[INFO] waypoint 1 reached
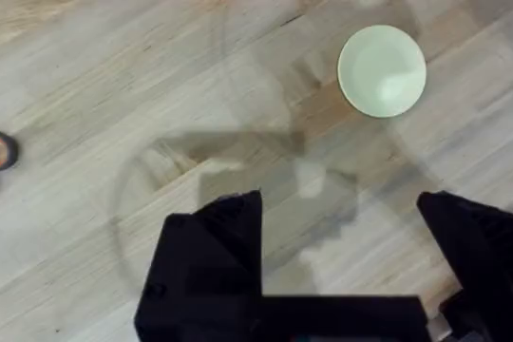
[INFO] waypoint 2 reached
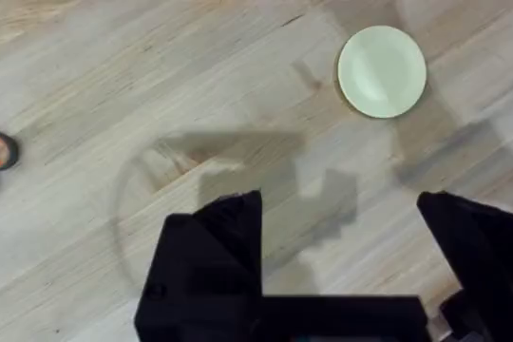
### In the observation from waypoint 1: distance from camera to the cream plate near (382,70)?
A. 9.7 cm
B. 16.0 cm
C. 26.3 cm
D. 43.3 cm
D. 43.3 cm

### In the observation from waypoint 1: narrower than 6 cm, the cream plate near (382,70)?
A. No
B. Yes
A. No

